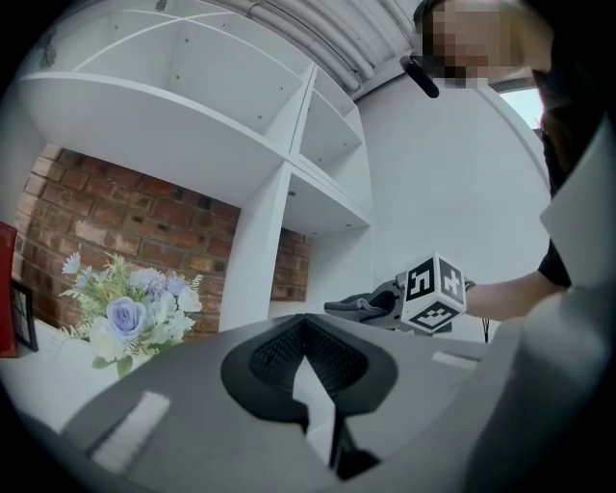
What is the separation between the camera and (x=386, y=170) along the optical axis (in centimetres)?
77.3

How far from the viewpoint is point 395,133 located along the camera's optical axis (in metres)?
0.771

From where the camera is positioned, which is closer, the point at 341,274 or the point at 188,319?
the point at 188,319

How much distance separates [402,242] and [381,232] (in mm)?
124

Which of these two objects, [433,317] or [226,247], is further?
[226,247]

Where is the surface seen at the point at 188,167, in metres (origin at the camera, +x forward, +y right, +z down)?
(0.217, -0.234, -0.152)

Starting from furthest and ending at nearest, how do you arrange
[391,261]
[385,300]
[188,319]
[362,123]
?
[362,123], [391,261], [385,300], [188,319]

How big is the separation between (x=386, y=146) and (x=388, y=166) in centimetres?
18.0

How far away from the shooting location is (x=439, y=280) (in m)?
0.133

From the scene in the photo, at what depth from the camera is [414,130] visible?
0.672 m

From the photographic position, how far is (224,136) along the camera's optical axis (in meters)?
0.160

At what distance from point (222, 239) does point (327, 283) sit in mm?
348

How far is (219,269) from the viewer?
39.2cm

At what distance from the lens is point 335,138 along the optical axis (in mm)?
457

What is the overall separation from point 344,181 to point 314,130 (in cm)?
21.4

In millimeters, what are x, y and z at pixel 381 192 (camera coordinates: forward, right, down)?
(771, 431, -309)

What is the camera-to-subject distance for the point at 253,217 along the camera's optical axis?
250 mm

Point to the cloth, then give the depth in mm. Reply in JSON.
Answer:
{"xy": [355, 309], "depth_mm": 265}
